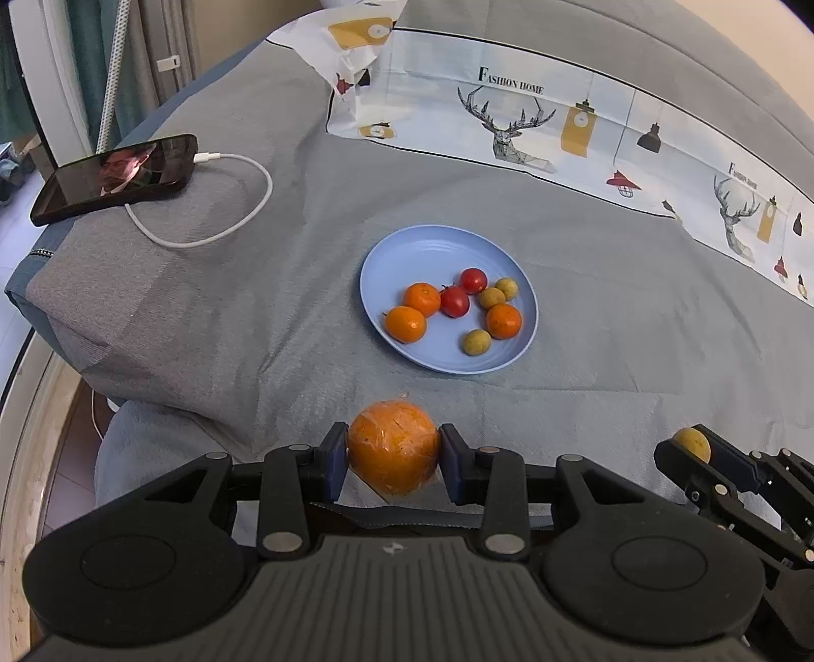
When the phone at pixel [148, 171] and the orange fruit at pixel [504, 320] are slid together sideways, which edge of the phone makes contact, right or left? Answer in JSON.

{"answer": "right"}

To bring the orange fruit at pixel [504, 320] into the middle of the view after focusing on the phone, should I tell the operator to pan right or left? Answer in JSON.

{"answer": "right"}

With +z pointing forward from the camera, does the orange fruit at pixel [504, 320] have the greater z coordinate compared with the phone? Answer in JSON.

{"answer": "yes"}

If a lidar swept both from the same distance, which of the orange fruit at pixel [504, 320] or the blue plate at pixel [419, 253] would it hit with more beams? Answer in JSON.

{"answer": "the blue plate"}

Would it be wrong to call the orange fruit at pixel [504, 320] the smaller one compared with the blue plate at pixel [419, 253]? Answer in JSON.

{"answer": "no"}

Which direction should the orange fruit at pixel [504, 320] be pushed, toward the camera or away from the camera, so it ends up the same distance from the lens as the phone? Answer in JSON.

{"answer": "toward the camera"}

